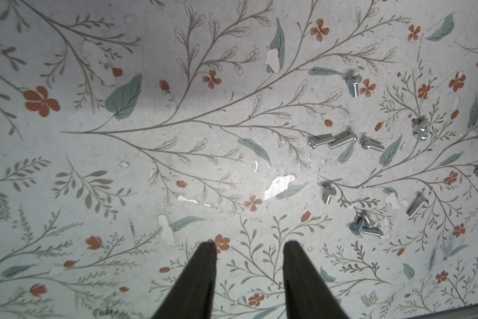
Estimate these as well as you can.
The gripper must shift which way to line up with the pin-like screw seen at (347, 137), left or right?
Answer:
right
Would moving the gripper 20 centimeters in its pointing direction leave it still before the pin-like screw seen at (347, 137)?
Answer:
No
